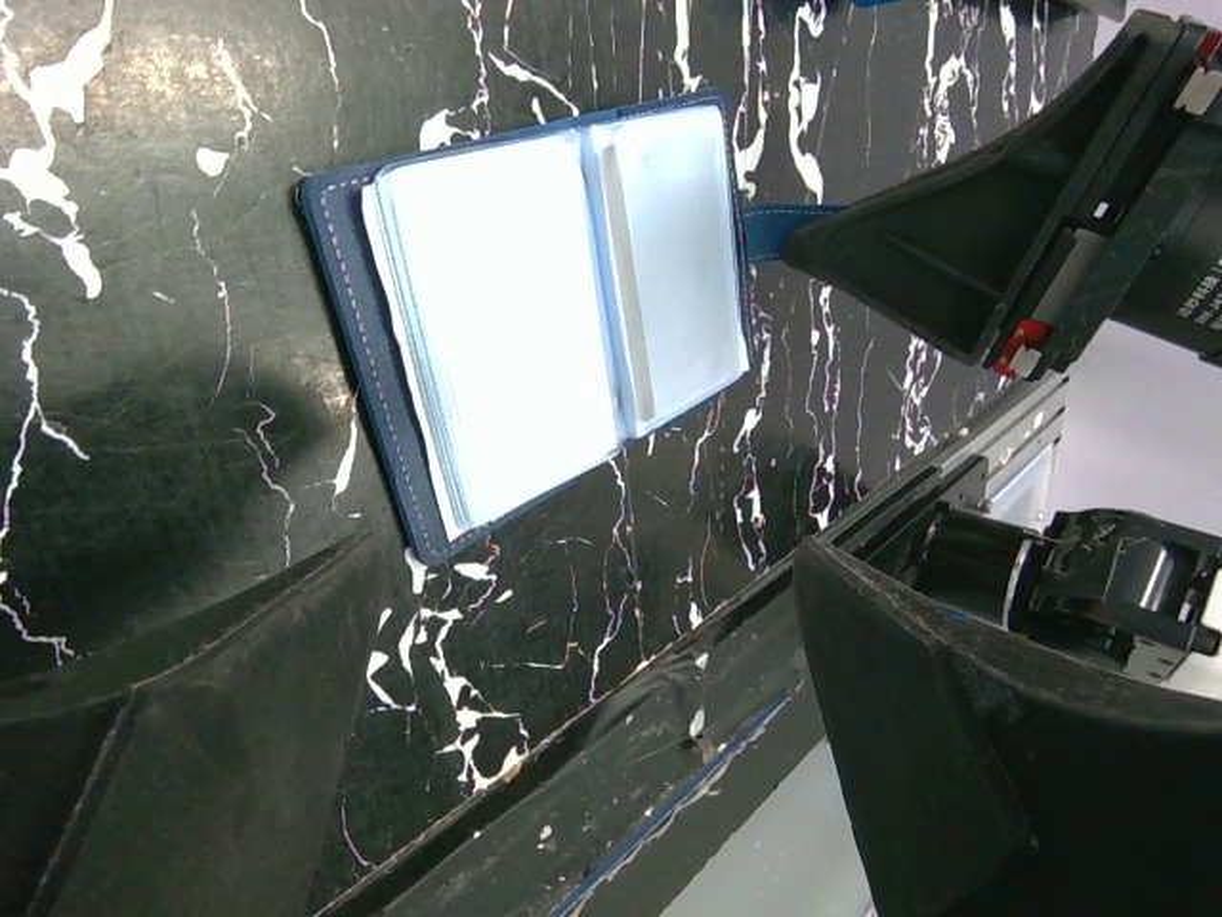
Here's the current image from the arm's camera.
**Question:** how wide would u say the card holder seen at (663, 228) is
**Answer:** Something like 3.8 inches.

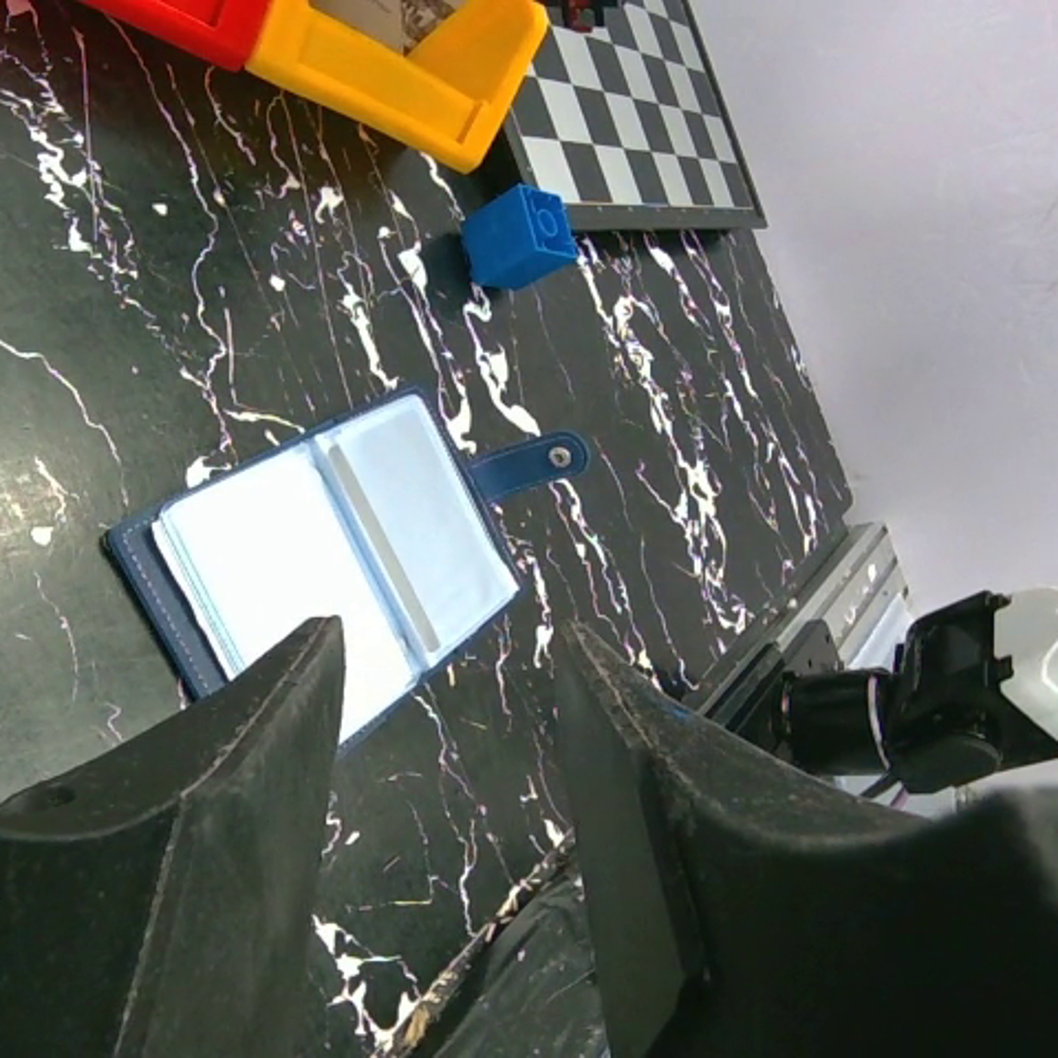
**Question:** how wide would u say the small blue block is
**Answer:** Something like 1.9 inches.

